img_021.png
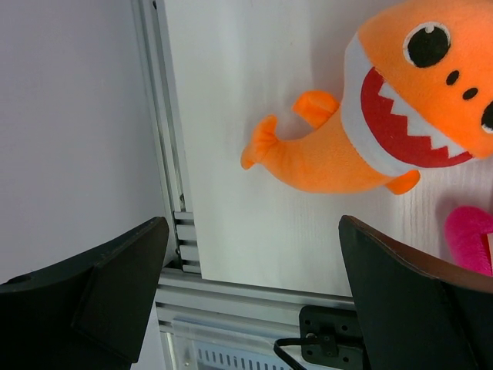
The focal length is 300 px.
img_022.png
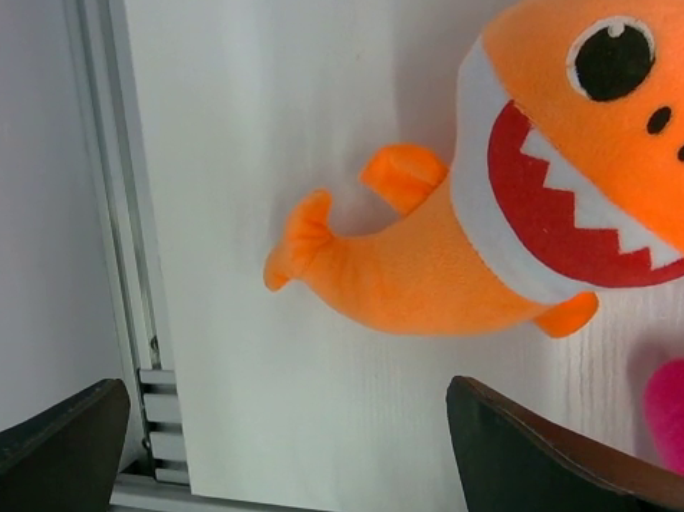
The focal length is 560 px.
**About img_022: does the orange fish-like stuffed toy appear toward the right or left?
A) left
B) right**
B

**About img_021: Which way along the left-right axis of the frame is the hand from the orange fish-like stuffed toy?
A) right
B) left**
B

